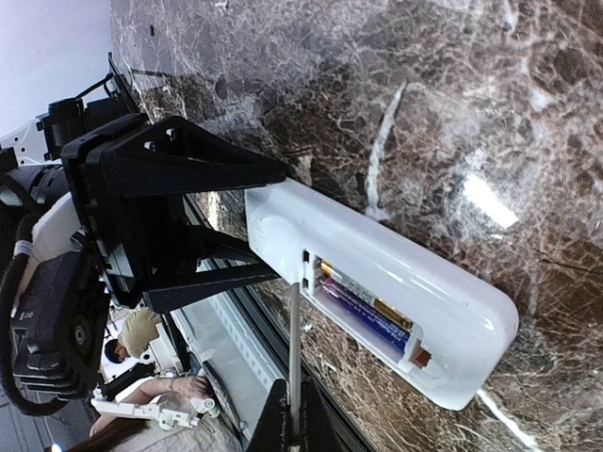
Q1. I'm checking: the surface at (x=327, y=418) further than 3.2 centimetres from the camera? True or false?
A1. true

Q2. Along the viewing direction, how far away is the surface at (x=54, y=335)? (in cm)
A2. Looks like 8 centimetres.

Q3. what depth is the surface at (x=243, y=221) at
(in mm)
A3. About 215 millimetres from the camera.

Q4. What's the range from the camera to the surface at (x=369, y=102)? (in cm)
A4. Close to 10 centimetres.

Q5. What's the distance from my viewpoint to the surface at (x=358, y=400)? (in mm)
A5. Its depth is about 169 millimetres.

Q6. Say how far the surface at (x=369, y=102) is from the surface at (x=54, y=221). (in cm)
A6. ~15 centimetres

